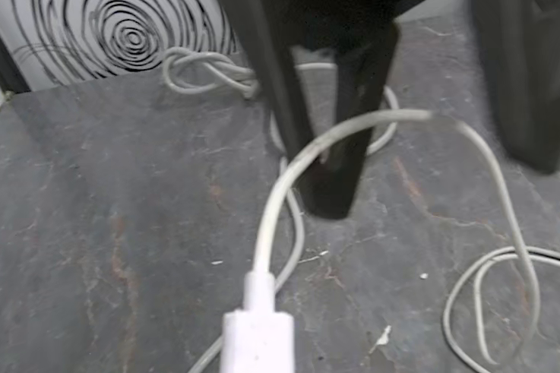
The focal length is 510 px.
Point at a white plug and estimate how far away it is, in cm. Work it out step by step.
Pixel: (249, 371)
Opposite edges: (223, 329), (293, 329)
Size in the image = 293 − 223 = 70 px
Actual size ≈ 1.4 cm
Depth = focal length × actual size / size in the image = 510 × 1.4 / 70 = 10.2 cm
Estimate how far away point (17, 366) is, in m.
0.407
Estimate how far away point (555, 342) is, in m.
0.311
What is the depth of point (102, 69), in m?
0.779
